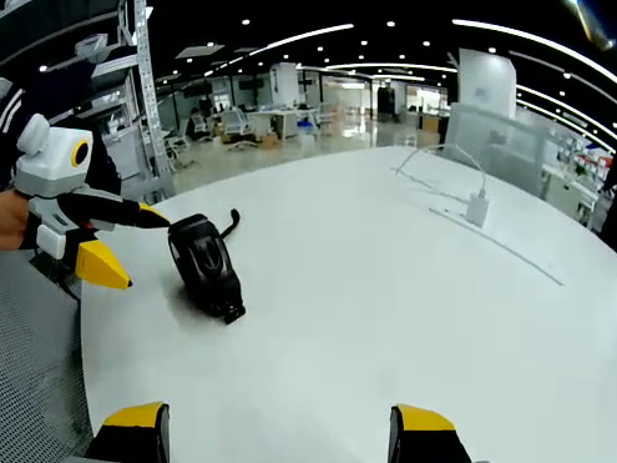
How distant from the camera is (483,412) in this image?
0.14m

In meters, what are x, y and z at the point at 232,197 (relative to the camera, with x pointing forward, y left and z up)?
(0.514, 0.151, 0.070)

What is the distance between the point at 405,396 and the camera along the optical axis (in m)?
0.17

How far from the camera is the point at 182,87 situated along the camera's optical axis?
4664 millimetres

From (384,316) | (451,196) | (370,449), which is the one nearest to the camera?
(370,449)

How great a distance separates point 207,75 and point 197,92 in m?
0.47

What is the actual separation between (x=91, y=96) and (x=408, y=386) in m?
1.79

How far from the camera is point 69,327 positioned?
0.688 feet

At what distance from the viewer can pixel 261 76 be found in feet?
17.11

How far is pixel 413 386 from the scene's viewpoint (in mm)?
172

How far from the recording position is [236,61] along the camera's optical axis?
4867mm

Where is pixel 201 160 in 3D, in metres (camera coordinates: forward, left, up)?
(3.651, 1.566, 1.118)

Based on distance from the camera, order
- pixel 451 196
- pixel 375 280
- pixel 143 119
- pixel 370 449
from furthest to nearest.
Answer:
pixel 143 119 > pixel 451 196 > pixel 375 280 > pixel 370 449

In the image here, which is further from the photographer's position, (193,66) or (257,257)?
(193,66)

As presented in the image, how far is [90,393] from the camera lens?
0.14 metres

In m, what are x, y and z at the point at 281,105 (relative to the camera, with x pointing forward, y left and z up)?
(5.067, 0.501, 2.656)

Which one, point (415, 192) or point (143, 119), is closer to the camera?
point (415, 192)

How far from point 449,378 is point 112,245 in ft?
1.74

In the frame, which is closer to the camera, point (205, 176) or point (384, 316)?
point (384, 316)

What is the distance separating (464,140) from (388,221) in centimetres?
86.7

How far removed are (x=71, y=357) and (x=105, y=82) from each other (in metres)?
1.55

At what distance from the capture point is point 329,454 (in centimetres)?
12.8

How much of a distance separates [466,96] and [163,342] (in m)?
4.74
